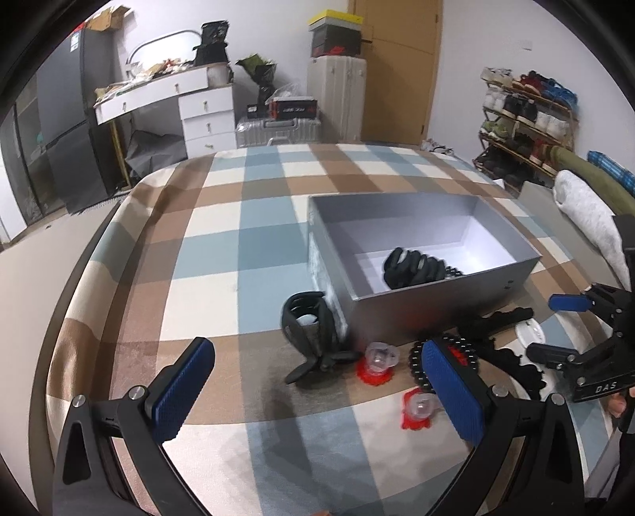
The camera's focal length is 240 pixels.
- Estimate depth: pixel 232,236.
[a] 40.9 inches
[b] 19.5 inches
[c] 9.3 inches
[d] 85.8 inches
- [c]
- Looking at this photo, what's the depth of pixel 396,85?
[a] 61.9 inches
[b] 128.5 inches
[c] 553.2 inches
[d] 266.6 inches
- [a]
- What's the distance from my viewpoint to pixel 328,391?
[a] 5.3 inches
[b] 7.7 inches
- [a]
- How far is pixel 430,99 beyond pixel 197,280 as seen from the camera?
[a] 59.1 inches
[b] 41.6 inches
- [a]
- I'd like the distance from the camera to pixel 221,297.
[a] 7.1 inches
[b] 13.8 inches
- [a]
